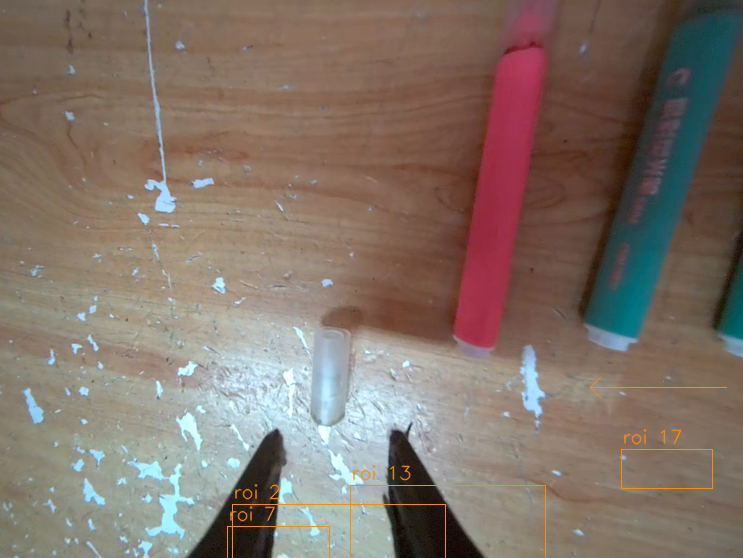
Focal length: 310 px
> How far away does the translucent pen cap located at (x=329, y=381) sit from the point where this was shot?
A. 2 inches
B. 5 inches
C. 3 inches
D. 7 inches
B
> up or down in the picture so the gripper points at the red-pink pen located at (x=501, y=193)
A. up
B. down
A
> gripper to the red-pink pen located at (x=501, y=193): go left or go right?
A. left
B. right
B
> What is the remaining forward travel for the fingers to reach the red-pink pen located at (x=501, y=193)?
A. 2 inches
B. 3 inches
A
